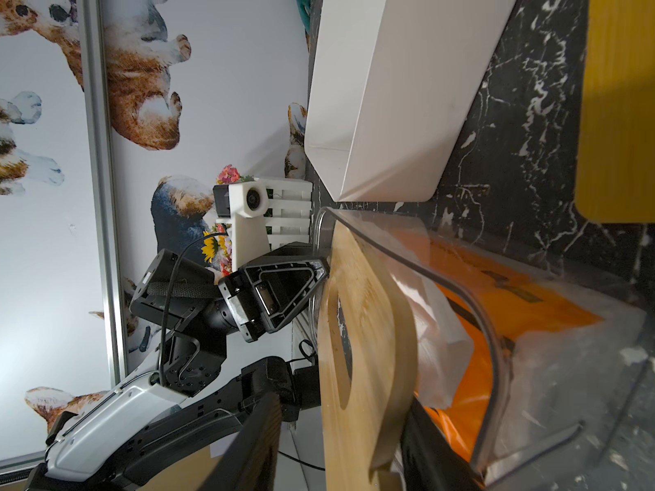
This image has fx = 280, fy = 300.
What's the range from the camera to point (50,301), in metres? 0.605 metres
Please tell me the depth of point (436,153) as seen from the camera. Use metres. 0.226 metres
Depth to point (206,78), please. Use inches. 24.8 inches
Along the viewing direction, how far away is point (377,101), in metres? 0.187 metres
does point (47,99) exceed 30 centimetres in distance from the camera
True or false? true
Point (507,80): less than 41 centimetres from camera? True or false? true
